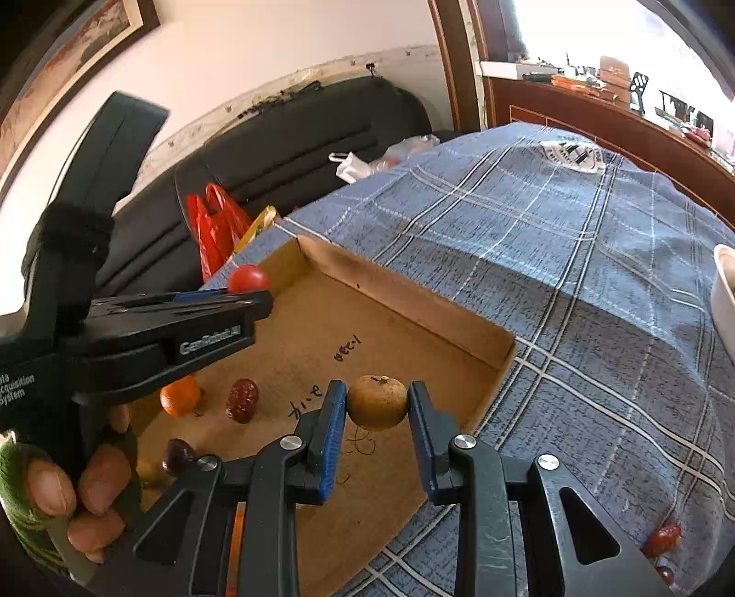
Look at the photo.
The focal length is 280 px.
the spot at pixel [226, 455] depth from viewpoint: 6 inches.
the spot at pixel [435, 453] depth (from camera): 3 inches.
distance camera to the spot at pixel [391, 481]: 5 inches.
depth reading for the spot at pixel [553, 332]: 7 inches.
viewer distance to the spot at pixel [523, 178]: 12 inches.
